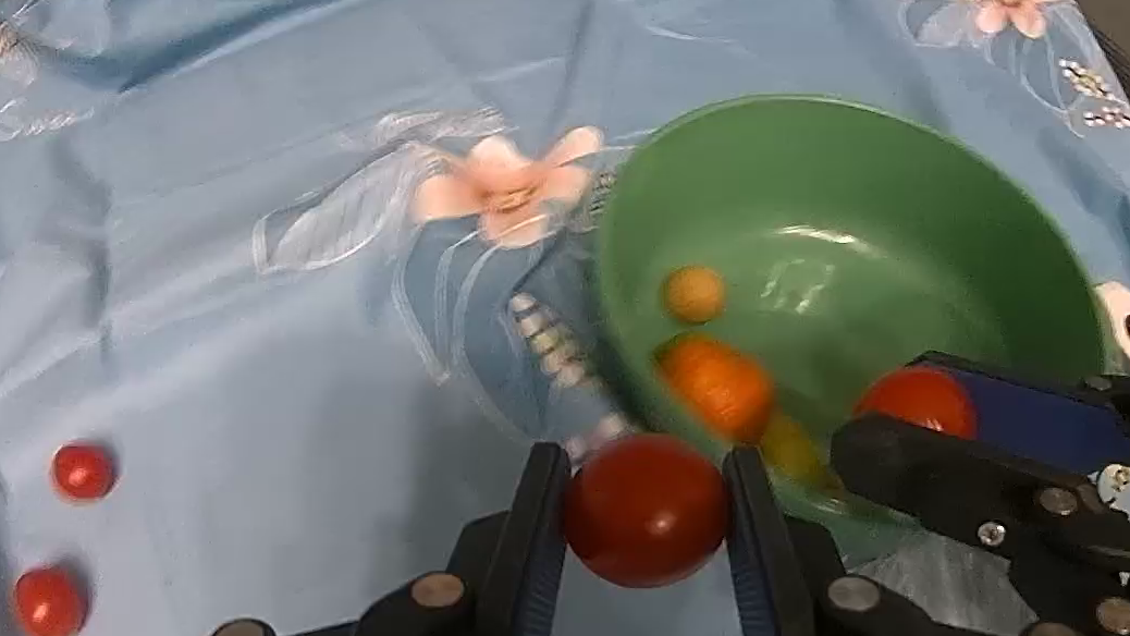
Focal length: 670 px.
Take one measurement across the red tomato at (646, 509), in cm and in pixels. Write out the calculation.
True size ≈ 2.6 cm
Edge pixels: (646, 433), (646, 587)
Size in pixels = 587 − 433 = 154 px
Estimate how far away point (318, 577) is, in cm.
20.4
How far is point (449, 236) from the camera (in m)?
0.271
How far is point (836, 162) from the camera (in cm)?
30.9
